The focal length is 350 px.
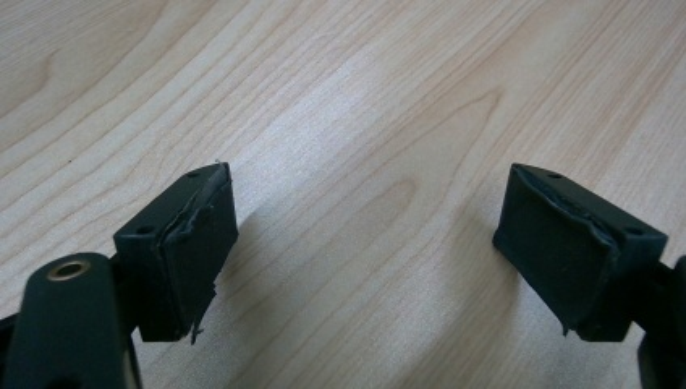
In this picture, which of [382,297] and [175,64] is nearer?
[382,297]

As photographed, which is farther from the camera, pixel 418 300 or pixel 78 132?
pixel 78 132

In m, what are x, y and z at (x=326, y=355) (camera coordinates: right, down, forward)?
(-0.004, 0.040, 0.088)

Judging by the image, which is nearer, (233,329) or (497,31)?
(233,329)

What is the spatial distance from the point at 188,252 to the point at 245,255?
33mm

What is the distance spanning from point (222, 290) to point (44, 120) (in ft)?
0.289

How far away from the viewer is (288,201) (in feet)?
0.347

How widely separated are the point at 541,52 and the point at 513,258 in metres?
0.086

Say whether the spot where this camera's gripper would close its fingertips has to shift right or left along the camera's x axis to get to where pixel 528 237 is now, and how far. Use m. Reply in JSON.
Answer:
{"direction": "right", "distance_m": 0.032}

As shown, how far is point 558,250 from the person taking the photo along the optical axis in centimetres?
7.1

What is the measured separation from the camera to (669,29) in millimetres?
136

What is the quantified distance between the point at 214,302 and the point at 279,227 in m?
0.026

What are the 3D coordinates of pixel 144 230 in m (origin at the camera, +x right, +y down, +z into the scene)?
(-0.035, 0.006, 0.062)

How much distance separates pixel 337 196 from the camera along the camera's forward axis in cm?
10.6

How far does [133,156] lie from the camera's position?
0.112 m

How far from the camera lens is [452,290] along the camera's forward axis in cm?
9.5

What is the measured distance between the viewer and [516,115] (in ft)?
0.391

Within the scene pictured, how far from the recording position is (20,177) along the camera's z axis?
10.9 centimetres

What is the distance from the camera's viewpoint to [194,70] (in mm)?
127

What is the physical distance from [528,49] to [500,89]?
0.024 metres

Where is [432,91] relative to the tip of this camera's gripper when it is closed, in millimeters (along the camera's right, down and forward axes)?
(22, -38, 12)

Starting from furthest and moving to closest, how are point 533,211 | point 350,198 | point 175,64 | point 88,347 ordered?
point 175,64 > point 350,198 > point 533,211 > point 88,347

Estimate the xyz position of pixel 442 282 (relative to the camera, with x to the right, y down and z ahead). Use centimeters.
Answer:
(2.7, 2.4, 9.6)

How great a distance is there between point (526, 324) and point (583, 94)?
0.277 ft

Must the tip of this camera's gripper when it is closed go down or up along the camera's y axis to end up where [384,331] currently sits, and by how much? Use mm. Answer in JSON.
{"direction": "down", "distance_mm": 33}

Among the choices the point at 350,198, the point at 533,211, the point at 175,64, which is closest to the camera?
the point at 533,211

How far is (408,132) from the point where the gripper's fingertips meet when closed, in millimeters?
26
